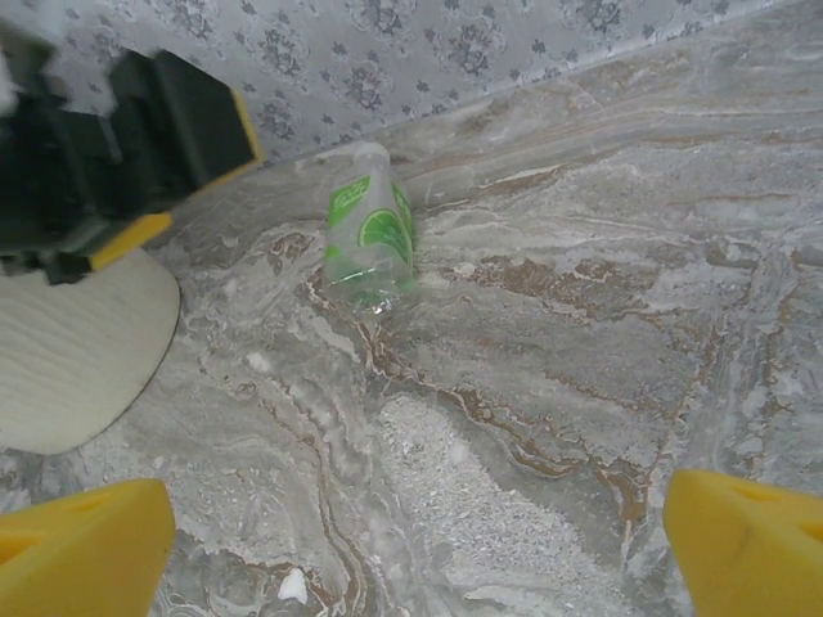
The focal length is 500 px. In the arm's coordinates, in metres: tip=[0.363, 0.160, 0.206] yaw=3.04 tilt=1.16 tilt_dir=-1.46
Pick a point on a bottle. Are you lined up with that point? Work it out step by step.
Bottle: at (369, 238)
Going straight down, the gripper lands at: (602, 612)
Error right in the image ≈ -0.092 m
Error up in the image ≈ 0.224 m
Image right, in the arm's axes = (cos(yaw), sin(yaw)) = (cos(3.04), sin(3.04)) = (-0.995, 0.101)
Image up, in the arm's axes = (-sin(yaw), cos(yaw)) = (-0.101, -0.995)
Move = error right × image right + error up × image up = -0.092 × (-0.995, 0.101) + 0.224 × (-0.101, -0.995) = (0.069, -0.232) m
Target = tip + move = (0.363, 0.160) + (0.069, -0.232) = (0.432, -0.072) m
Distance to move = √(0.069² + (-0.232)²) = 0.242 m
Lined up (within 0.02 m)? 0.242 ≥ 0.02, so no
